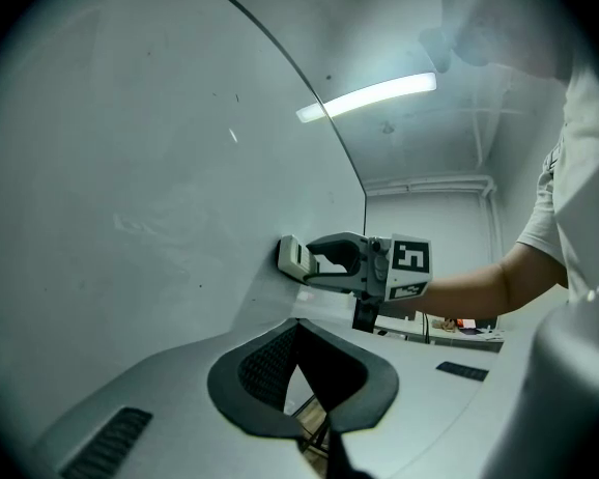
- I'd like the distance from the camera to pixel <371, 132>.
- 174 centimeters.
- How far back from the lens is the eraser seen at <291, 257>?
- 22 centimeters.
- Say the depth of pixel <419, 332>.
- 137 centimeters.
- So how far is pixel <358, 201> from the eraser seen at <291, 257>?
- 58 centimeters.
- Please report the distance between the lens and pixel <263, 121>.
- 22 centimeters.
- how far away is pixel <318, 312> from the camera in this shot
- 38 centimeters.
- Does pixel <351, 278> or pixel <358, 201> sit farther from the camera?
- Pixel <358, 201>.
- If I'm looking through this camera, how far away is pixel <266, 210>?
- 23 centimeters.
